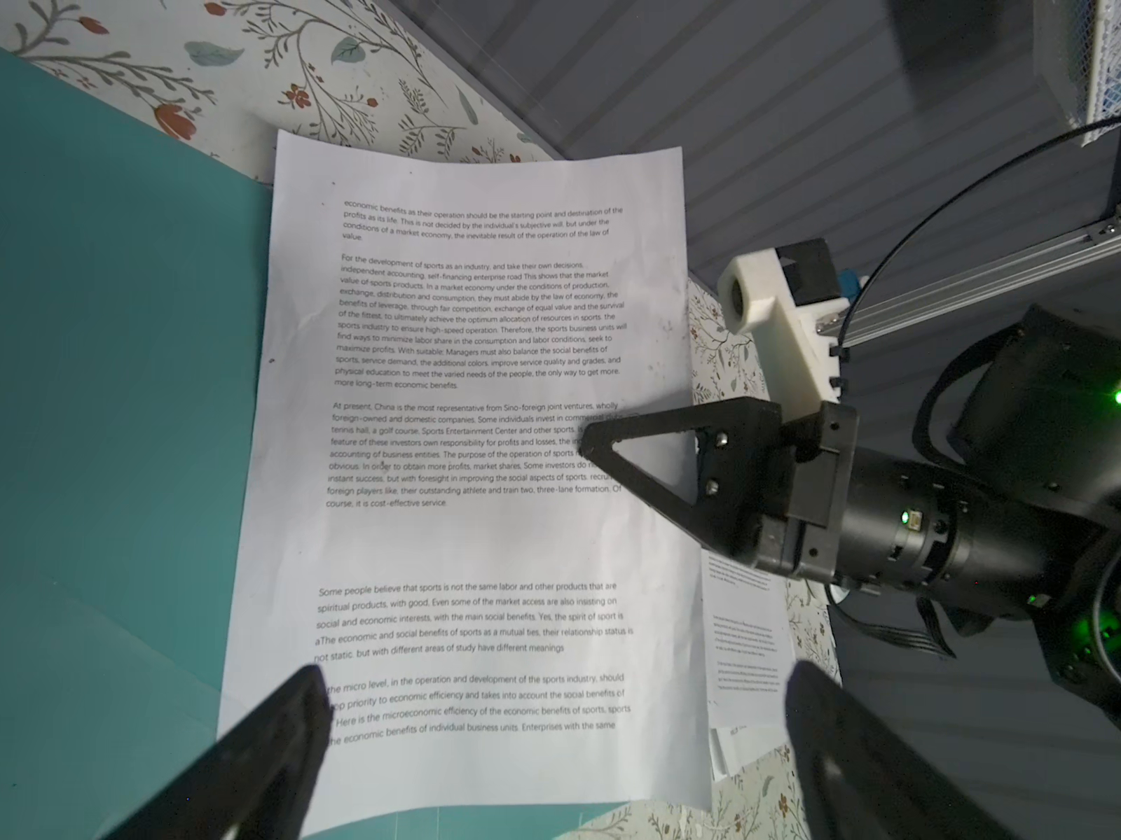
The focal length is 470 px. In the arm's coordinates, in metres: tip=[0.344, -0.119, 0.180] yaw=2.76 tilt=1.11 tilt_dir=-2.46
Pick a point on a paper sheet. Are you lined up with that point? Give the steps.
Paper sheet: at (464, 437)
Spot straight below the gripper: (278, 676)
Offset right in the picture ≈ 0.044 m
Offset up in the picture ≈ 0.099 m
Picture right, in the arm's axes = (cos(yaw), sin(yaw)) = (cos(2.76), sin(2.76)) = (-0.928, 0.372)
Picture up, in the arm's axes = (-sin(yaw), cos(yaw)) = (-0.372, -0.928)
Move = offset right · picture right + offset up · picture up = 0.044 · (-0.928, 0.372) + 0.099 · (-0.372, -0.928) = (-0.078, -0.076) m
New position = tip + move = (0.344, -0.119) + (-0.078, -0.076) = (0.266, -0.195) m
Length of the move = √((-0.078)² + (-0.076)²) = 0.109 m
Lined up (within 0.02 m)? 0.109 ≥ 0.02, so no
